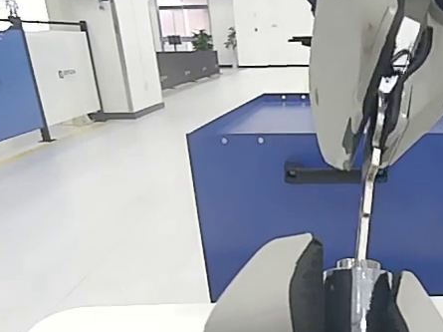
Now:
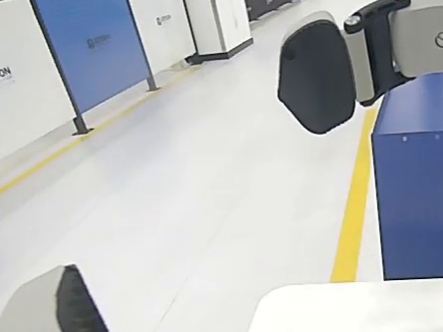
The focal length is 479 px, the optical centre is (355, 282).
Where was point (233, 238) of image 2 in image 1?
[99, 289]
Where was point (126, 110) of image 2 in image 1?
[12, 157]
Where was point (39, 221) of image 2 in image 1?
out of view
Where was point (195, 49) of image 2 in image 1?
[100, 106]
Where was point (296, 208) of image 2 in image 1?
[176, 261]
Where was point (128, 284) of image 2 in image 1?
out of view
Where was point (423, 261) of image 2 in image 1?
hidden
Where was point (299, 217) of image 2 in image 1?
[178, 270]
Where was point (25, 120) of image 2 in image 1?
out of view
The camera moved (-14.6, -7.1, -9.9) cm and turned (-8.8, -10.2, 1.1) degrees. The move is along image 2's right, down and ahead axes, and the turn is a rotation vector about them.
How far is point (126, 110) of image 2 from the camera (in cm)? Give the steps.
Match in image 1: (12, 157)
Lens distortion: too large to triangulate
Estimated depth ~ 460.2 cm
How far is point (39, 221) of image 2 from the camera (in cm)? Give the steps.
Match in image 1: out of view, so can't triangulate
Estimated depth ~ 265.9 cm
